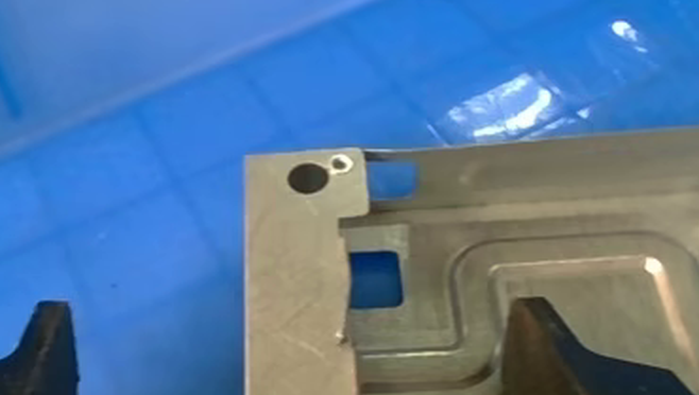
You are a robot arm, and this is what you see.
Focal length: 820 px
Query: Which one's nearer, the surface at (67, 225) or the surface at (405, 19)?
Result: Looks like the surface at (67, 225).
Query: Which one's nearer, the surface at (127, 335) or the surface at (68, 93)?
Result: Looks like the surface at (127, 335).
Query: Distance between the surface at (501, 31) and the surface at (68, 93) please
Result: ~15.1 cm
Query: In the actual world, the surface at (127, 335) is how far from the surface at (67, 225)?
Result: 5.0 cm or so.
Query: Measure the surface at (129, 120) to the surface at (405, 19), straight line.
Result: About 10.5 cm.
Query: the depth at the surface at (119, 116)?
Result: Its depth is about 28.3 cm.
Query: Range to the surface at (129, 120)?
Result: Somewhere near 28.2 cm.
